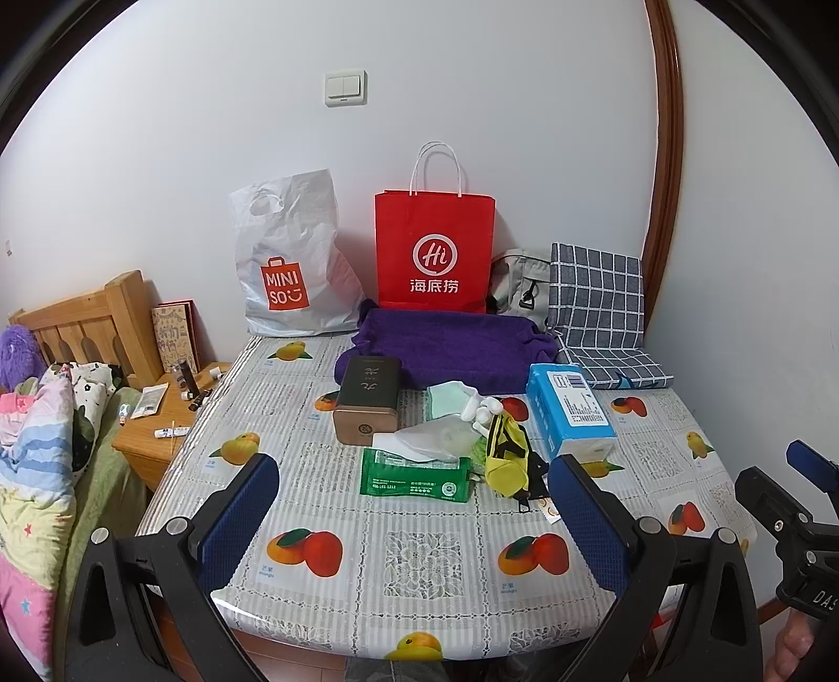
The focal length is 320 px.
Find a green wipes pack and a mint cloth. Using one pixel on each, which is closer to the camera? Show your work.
Green wipes pack: pixel (415, 475), depth ≈ 35.3 cm
Mint cloth: pixel (446, 396), depth ≈ 47.4 cm
Compare the depths: 35.3 < 47.4
Closer: green wipes pack
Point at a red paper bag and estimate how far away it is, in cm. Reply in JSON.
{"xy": [436, 252], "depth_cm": 59.4}
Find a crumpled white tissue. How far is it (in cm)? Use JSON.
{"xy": [430, 436], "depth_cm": 38.0}
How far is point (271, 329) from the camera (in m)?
0.618
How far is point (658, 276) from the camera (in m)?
0.671
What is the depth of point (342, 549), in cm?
29.3
